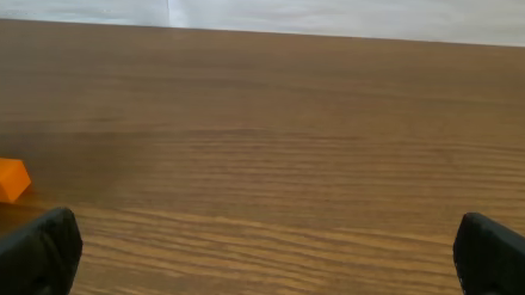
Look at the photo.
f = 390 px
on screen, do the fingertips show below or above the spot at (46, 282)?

above

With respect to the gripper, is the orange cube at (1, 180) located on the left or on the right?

left

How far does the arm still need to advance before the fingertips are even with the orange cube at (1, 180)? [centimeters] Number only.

17.7

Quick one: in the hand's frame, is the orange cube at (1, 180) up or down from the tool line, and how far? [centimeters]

down by 12.7

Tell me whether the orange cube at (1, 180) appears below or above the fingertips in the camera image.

above

